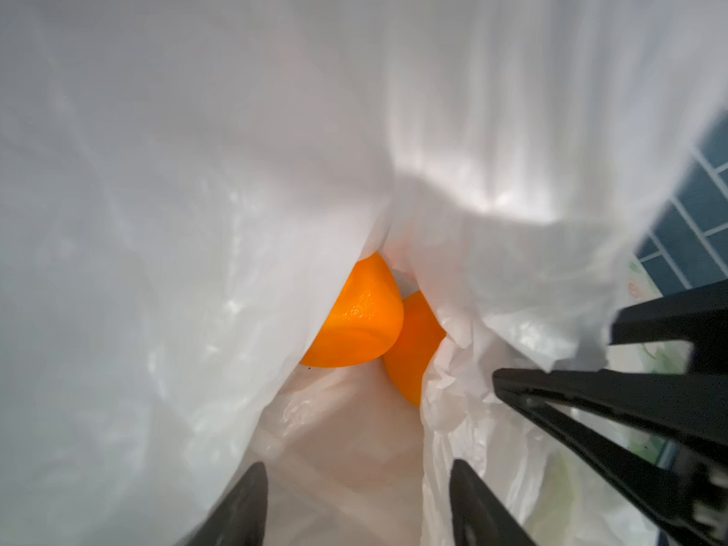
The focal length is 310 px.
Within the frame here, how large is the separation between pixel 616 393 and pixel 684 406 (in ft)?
0.048

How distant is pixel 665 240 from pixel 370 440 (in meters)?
0.533

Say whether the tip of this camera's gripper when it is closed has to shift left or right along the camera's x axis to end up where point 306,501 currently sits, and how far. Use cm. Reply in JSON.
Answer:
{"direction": "left", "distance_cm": 2.8}

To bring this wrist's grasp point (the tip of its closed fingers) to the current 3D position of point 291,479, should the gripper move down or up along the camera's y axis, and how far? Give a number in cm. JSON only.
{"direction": "down", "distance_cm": 4.7}

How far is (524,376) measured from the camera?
11.7 centimetres

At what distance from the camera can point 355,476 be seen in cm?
17.2

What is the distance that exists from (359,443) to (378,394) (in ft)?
0.102

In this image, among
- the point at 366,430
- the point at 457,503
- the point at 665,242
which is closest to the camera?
the point at 457,503

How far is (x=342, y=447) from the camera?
176 millimetres

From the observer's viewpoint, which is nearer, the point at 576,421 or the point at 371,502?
the point at 576,421

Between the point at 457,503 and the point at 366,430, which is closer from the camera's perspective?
the point at 457,503

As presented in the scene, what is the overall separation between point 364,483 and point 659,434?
14.0cm

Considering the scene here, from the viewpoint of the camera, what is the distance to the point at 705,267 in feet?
1.436

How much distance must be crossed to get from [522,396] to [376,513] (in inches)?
4.39

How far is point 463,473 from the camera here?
8.1cm

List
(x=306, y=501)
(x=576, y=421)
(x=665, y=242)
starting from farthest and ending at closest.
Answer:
1. (x=665, y=242)
2. (x=306, y=501)
3. (x=576, y=421)

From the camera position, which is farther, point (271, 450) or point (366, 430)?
point (366, 430)

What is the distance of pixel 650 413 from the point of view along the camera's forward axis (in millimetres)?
90

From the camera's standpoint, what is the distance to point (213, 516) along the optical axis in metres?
0.065

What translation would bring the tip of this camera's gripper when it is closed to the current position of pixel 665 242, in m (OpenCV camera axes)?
(0.441, -0.098, 0.372)

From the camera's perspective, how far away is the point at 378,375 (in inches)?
8.07

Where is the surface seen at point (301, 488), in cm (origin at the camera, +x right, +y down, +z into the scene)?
(-3.4, 11.0, 15.8)

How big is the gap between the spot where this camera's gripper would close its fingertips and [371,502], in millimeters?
105

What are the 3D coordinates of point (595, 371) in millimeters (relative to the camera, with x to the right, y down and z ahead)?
(78, 31, 104)

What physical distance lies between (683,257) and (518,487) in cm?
52.6

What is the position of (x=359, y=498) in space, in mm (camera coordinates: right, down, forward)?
(-3, 122, 168)

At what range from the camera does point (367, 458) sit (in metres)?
0.179
